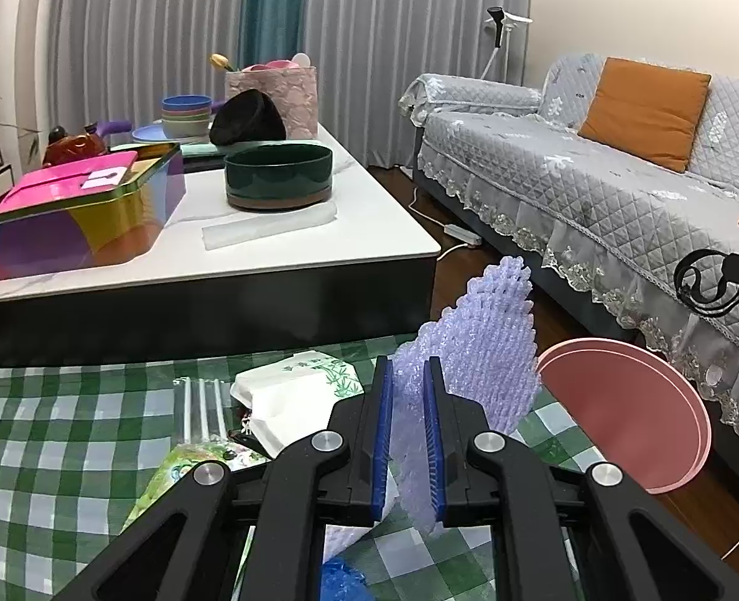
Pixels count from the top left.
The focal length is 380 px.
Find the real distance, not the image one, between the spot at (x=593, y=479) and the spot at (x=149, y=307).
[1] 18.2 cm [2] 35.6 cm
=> [2]
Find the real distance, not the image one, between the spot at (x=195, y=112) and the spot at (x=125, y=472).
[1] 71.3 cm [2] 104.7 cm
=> [1]
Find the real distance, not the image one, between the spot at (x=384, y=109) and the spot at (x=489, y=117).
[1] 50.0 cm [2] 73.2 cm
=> [2]
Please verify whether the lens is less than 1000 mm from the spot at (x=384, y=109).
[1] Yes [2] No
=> [2]
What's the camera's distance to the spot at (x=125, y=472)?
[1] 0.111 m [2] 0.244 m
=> [2]
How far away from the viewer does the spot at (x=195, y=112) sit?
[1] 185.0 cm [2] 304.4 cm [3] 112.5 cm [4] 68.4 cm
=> [4]
